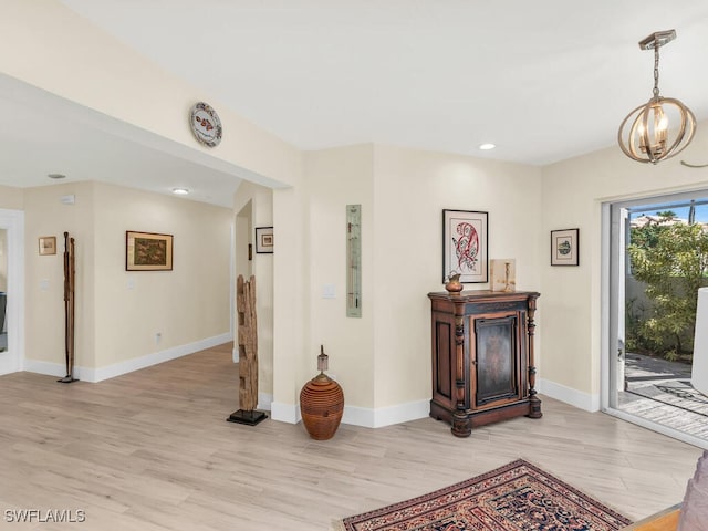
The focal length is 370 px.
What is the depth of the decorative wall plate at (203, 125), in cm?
217.4
